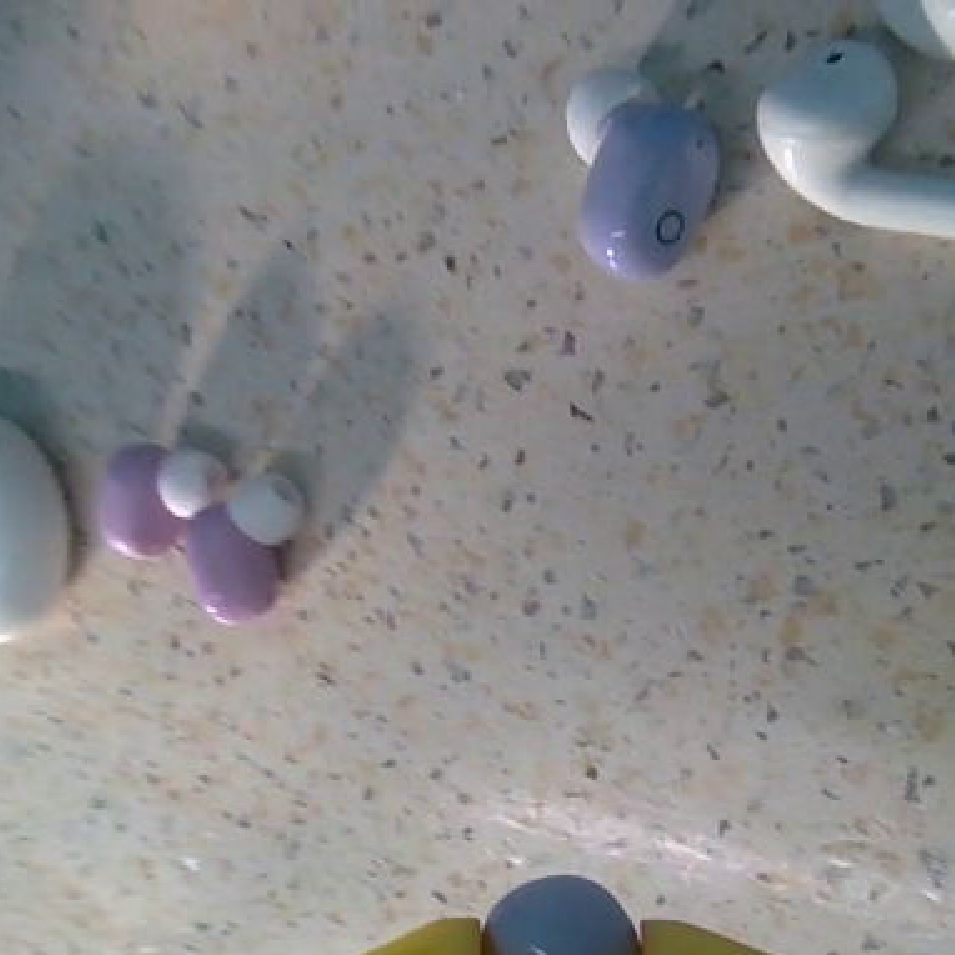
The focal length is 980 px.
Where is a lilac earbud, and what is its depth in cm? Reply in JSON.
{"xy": [651, 151], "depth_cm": 11.8}
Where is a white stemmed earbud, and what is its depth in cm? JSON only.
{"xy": [828, 111], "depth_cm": 11.0}
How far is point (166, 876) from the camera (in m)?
0.208
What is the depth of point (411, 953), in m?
0.082
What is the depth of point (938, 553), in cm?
12.2
